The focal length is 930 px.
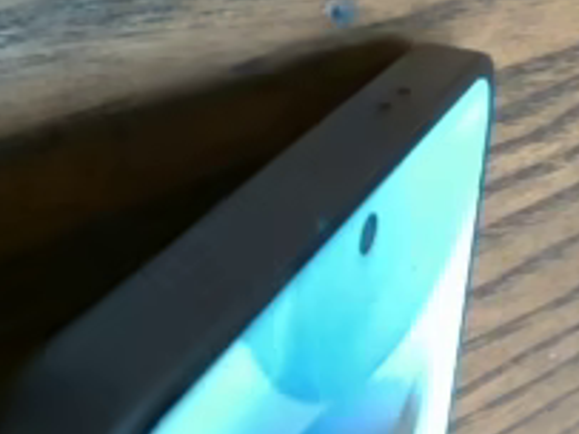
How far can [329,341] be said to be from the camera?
0.073 m

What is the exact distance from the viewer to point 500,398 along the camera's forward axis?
0.141 metres

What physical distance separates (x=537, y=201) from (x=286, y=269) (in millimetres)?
70

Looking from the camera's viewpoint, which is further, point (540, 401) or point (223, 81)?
point (540, 401)

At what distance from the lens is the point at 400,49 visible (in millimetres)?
99

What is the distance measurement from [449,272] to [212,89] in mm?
33

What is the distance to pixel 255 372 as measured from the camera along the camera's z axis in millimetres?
63

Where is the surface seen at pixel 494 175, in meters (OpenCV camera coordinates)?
(0.026, -0.005, 0.118)

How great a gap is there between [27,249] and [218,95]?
2.2 cm

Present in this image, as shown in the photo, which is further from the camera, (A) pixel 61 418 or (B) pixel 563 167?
(B) pixel 563 167

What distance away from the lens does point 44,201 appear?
82mm

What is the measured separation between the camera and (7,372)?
0.087 m

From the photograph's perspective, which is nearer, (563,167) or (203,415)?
(203,415)

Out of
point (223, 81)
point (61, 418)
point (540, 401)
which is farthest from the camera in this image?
point (540, 401)

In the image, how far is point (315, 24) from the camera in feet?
0.299

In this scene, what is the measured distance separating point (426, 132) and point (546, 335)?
0.223ft

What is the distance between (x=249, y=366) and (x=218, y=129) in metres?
0.033

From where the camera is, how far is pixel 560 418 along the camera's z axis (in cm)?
15.6

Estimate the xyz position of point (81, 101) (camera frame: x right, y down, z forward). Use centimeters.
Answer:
(-1.8, -1.0, 8.0)

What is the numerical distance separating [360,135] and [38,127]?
0.028m

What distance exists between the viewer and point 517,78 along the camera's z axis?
11.3 cm

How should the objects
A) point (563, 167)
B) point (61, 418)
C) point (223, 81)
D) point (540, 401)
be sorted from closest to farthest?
point (61, 418) < point (223, 81) < point (563, 167) < point (540, 401)

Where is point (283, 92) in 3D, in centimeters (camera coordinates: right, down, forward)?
(0.0, -1.2, 9.2)
